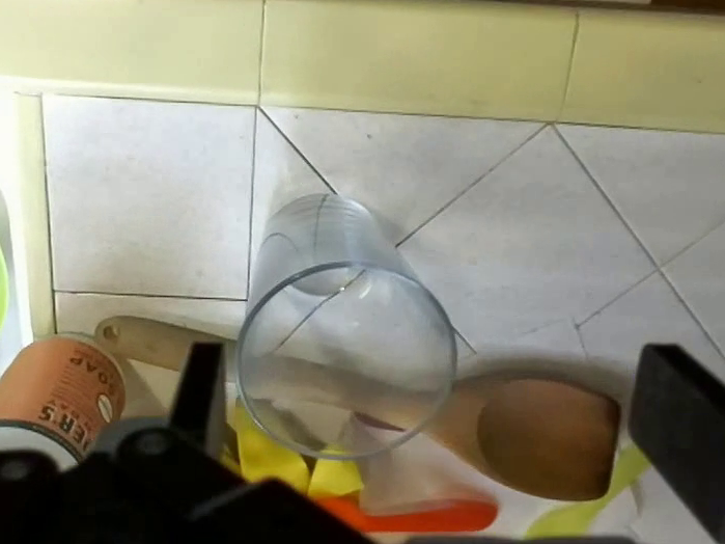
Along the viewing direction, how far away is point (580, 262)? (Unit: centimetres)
44.1 cm
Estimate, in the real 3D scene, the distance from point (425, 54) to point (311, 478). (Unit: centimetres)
22.8 cm
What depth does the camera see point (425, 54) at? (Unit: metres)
0.382 m
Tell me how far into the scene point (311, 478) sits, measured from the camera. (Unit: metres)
0.411 m
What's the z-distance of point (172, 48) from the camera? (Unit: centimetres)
36.5 cm
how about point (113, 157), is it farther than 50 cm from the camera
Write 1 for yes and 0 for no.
0
